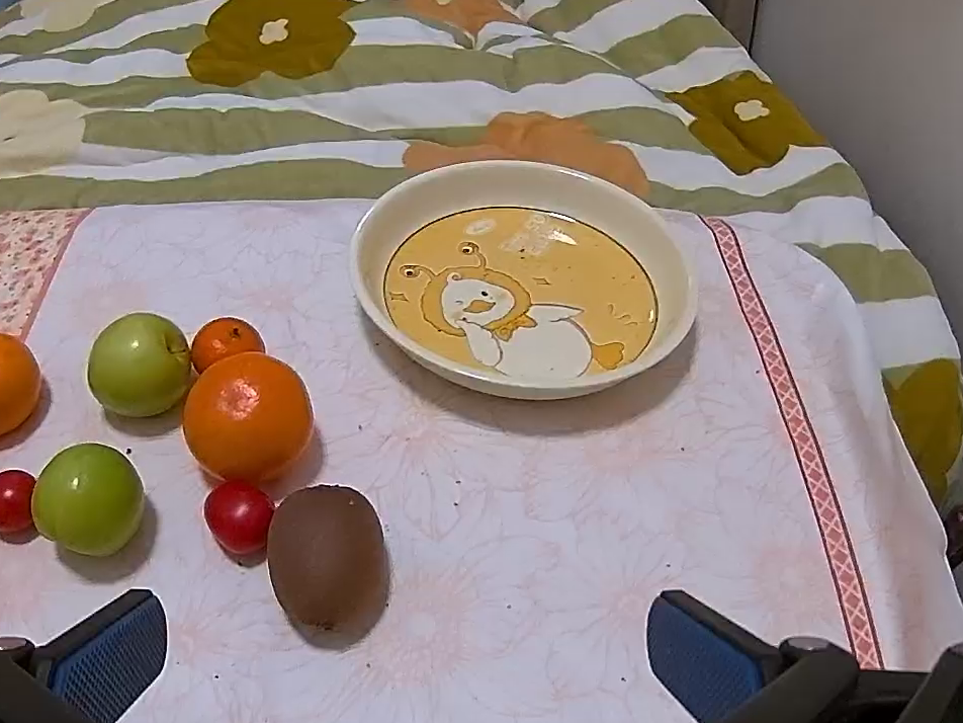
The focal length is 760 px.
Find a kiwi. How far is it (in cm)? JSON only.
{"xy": [326, 556], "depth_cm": 30.3}
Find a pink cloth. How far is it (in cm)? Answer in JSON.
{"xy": [542, 526], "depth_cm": 34.6}
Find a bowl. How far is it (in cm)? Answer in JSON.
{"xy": [526, 386], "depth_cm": 35.5}
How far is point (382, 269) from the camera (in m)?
0.440
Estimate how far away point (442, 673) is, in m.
0.301
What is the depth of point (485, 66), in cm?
91.5
